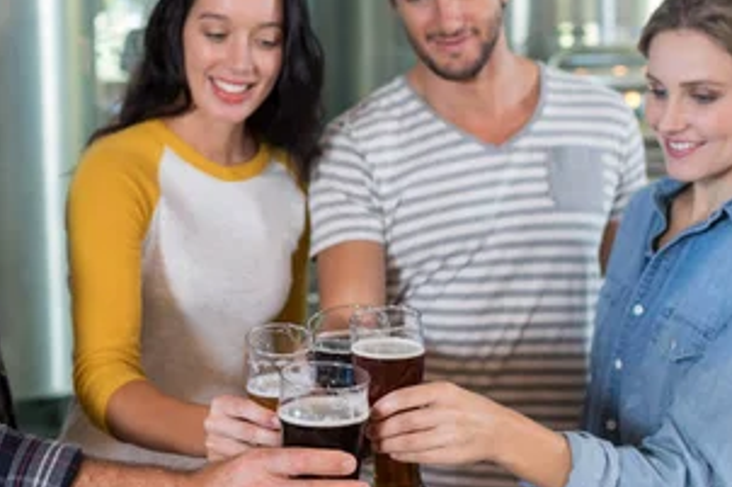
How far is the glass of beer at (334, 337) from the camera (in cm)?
140.7
